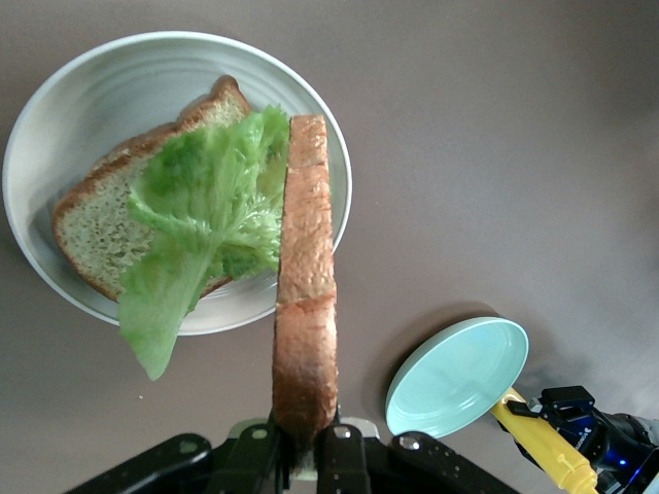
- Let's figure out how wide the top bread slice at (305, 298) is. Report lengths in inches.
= 0.7
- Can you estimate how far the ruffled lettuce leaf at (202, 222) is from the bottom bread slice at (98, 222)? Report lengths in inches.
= 2.3
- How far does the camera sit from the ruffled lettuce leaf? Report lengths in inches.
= 9.1
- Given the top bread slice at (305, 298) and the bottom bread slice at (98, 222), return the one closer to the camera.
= top bread slice
